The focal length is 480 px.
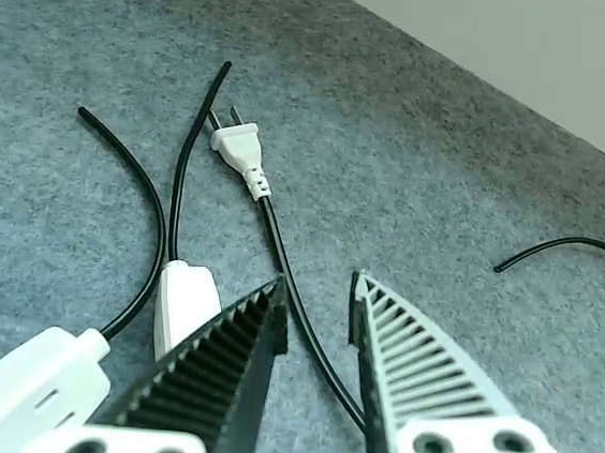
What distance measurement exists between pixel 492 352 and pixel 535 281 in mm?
61

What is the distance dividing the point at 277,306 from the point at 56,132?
0.15 metres

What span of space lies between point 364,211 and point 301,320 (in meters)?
0.07

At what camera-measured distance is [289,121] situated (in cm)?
27.1

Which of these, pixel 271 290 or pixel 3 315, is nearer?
pixel 271 290

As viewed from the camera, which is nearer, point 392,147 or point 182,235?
point 182,235

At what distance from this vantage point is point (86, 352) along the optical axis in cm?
16.2

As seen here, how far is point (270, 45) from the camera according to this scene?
295 mm

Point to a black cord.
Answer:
(278, 247)

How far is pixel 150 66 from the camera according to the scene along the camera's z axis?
0.26 m

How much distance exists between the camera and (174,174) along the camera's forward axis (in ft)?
0.76

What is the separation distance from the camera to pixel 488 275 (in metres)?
0.27

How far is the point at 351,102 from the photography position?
0.970ft

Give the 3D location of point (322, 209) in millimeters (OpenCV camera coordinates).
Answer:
(10, -9, 250)

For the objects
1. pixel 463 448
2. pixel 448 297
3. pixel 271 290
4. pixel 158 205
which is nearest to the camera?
pixel 463 448

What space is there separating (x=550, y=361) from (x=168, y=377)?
0.23 meters

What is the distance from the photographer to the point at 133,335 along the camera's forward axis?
0.19 metres

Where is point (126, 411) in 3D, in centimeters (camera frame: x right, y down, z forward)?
(-3.0, 3.2, 8.4)
